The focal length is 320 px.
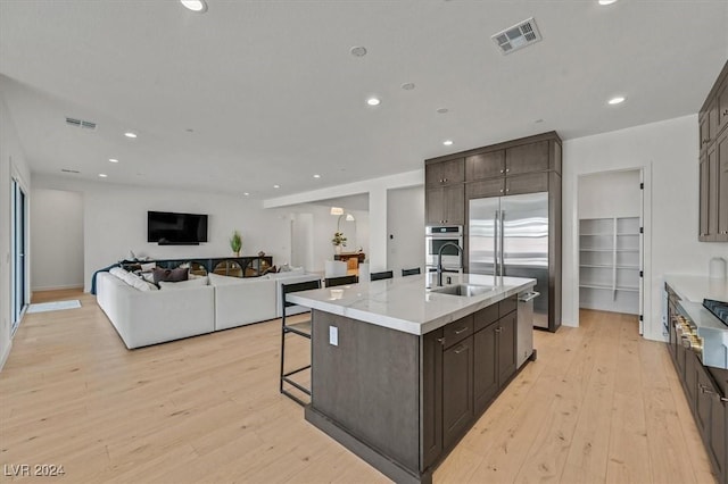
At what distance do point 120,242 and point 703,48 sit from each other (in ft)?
34.9

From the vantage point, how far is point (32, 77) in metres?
2.81

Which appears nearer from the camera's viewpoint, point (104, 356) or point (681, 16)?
point (681, 16)

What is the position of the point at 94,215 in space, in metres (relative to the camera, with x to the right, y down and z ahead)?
(-6.59, -0.65, 7.93)

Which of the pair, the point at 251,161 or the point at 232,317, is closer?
the point at 232,317

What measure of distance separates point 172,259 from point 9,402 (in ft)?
23.0

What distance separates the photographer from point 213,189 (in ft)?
29.4

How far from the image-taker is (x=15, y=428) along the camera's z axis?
2236 mm

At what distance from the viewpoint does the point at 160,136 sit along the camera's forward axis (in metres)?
4.40

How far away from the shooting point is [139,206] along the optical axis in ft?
28.2

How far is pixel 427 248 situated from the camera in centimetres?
569

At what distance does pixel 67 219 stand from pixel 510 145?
1065 centimetres

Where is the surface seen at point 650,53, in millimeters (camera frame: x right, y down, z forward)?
(2191, -1442, 2480)

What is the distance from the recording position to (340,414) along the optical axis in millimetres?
2080

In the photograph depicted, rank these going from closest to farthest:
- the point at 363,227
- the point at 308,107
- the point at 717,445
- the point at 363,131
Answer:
the point at 717,445
the point at 308,107
the point at 363,131
the point at 363,227

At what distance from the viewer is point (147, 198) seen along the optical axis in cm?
872

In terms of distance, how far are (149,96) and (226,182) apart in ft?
16.0

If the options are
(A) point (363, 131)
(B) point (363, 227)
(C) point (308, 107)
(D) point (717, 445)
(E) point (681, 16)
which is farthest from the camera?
(B) point (363, 227)

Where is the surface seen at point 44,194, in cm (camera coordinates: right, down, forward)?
(-807, -119, 820)

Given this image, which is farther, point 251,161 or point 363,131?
point 251,161

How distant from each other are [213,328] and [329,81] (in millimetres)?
3500

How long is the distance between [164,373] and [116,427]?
919mm

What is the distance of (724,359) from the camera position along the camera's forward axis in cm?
136
